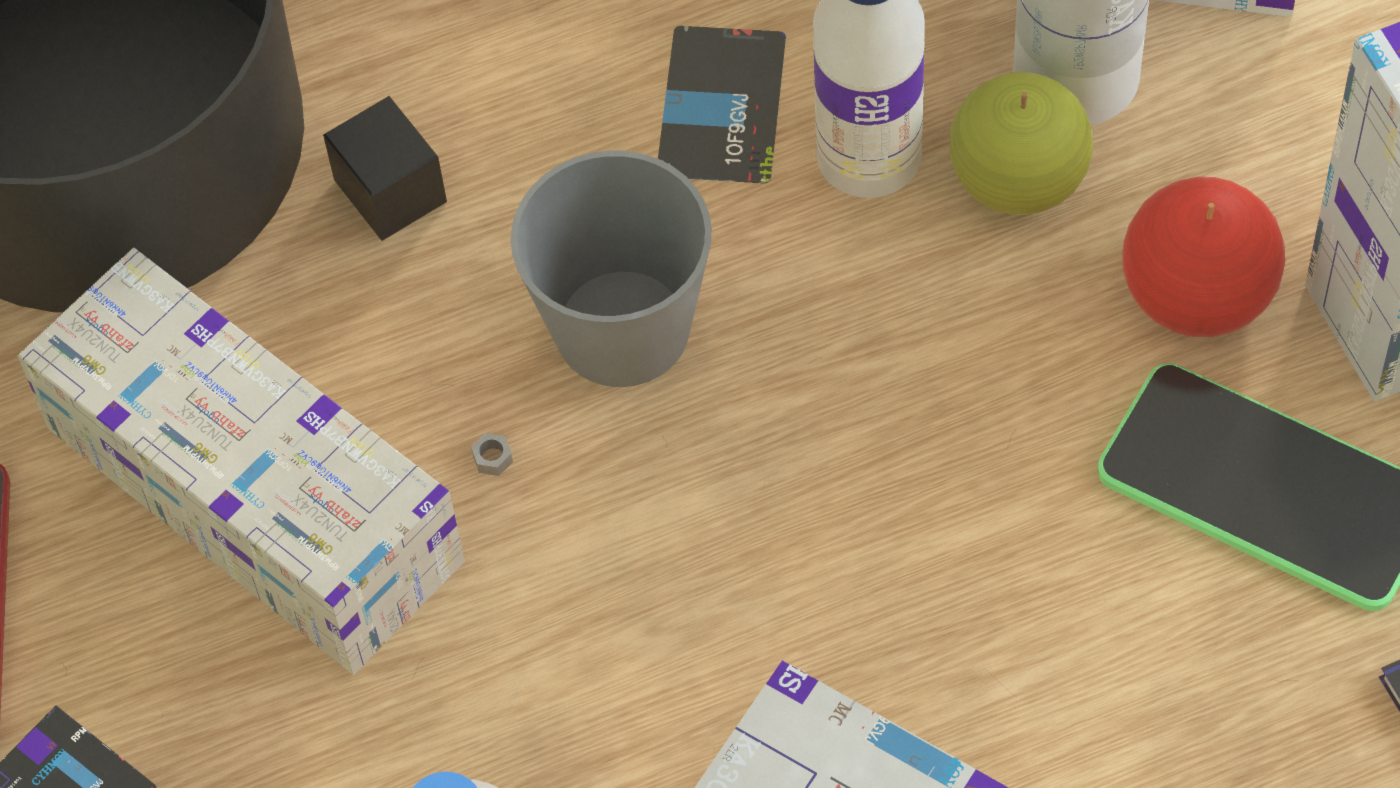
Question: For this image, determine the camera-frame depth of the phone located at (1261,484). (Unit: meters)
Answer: 1.58

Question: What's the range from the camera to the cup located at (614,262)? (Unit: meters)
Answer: 1.65

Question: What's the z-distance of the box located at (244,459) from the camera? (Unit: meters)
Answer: 1.54

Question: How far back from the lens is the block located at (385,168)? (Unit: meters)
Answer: 1.64

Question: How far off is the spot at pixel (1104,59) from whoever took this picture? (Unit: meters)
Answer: 1.64

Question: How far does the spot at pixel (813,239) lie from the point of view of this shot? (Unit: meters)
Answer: 1.66

